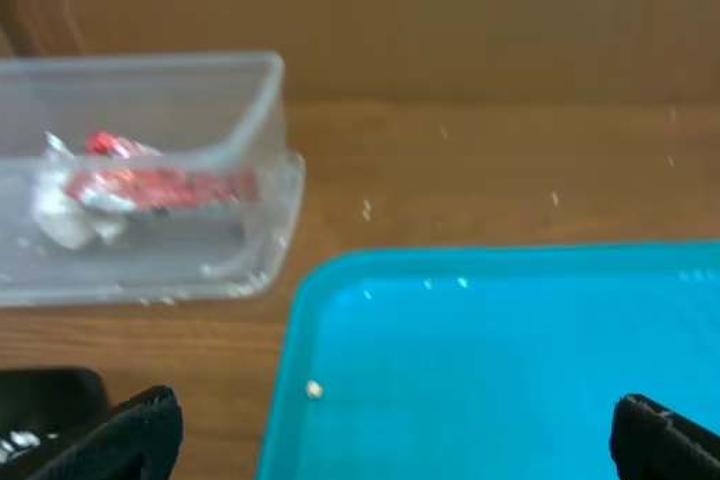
Operator: tool tip to the teal tray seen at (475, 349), distance please
I need it in cm.
Robot: 17.5 cm
